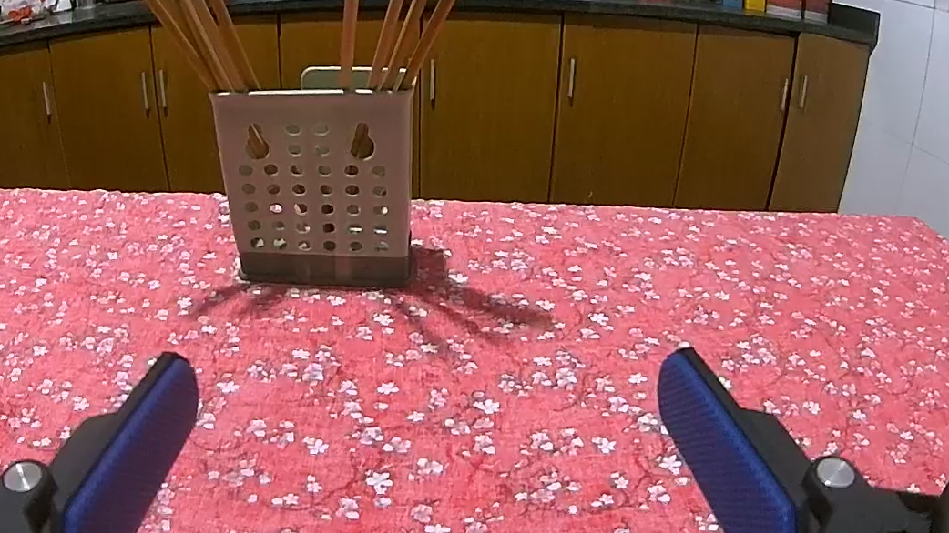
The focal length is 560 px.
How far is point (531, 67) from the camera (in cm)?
146.7
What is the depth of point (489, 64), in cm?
146.0
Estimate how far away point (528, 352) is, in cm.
33.0
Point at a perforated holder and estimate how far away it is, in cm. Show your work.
Pixel: (318, 165)
Endpoints: (226, 187), (409, 187)
Size in pixels = 409 − 226 = 183 px
Actual size ≈ 12.7 cm
Distance = focal length × actual size / size in pixels = 560 × 12.7 / 183 = 38.9 cm
